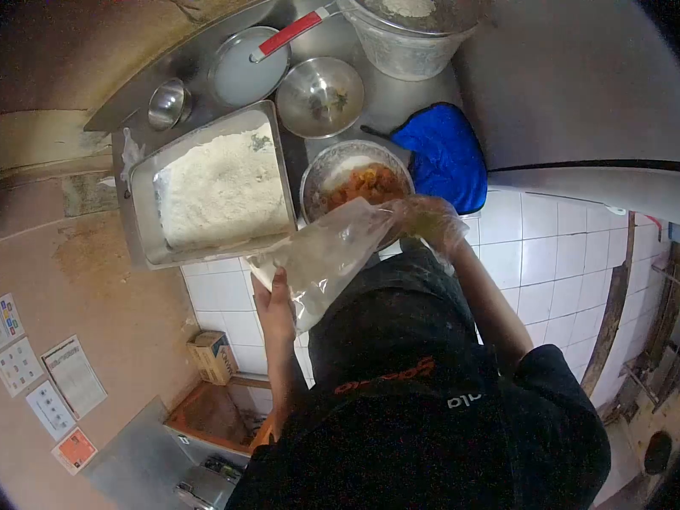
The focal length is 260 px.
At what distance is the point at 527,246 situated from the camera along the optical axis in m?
1.319

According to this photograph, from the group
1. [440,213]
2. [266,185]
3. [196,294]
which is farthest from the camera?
[196,294]

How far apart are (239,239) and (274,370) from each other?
0.391 m

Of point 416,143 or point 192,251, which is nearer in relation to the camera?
point 416,143

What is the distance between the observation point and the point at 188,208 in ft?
2.190

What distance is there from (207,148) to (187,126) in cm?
14.0

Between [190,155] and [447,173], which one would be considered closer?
[447,173]

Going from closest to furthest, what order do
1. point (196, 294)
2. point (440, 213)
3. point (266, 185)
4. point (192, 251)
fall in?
point (440, 213) < point (266, 185) < point (192, 251) < point (196, 294)

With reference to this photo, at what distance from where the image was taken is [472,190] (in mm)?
526

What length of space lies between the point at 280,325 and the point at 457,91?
623 mm

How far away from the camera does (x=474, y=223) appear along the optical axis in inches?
53.59

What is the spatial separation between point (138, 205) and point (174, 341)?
1428 millimetres

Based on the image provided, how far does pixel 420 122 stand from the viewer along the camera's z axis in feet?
1.675

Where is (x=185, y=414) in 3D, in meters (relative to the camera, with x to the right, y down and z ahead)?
(-1.189, 1.252, 1.490)

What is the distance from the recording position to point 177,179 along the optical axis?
0.653 metres

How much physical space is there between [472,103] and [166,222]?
3.105 feet

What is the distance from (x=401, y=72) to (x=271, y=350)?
0.592 m

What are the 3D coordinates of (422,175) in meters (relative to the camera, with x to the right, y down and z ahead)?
(0.180, -0.173, 0.532)

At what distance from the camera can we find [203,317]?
1.903 meters

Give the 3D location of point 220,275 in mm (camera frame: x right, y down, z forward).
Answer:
(-905, 158, 1837)

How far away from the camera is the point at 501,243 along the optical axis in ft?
4.475

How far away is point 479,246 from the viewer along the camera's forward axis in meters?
1.390

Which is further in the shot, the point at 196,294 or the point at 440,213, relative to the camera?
the point at 196,294
